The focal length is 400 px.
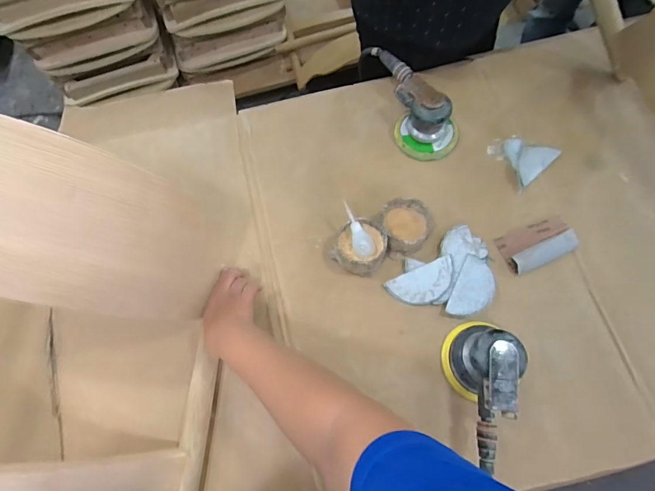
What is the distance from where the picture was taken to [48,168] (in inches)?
15.60

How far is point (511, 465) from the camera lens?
0.57m

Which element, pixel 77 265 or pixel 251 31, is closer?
pixel 77 265

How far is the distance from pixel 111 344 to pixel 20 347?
0.506ft

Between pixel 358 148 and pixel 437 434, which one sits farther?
pixel 358 148

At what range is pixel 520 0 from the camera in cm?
189.0

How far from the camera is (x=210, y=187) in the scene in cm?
72.5

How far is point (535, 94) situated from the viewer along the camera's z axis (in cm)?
79.6

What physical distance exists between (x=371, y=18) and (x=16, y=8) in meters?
1.03

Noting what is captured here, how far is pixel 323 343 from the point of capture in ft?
2.08

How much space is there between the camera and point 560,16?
4.283 ft

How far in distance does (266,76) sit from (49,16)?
738mm

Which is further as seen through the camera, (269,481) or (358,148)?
(358,148)

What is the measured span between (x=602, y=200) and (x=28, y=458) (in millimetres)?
1015

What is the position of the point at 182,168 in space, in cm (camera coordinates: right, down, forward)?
(-27.3, -14.4, 73.1)

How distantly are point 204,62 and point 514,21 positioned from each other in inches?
56.26

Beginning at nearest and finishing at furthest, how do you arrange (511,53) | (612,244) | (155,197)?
(155,197) → (612,244) → (511,53)

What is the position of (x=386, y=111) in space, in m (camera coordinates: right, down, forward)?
(0.114, -0.263, 0.783)

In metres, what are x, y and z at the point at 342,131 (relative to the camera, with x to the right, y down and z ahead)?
(0.027, -0.219, 0.763)

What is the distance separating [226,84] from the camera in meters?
0.90

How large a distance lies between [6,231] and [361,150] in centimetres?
55.6

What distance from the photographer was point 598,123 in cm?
78.3

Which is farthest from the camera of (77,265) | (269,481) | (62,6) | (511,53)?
(62,6)
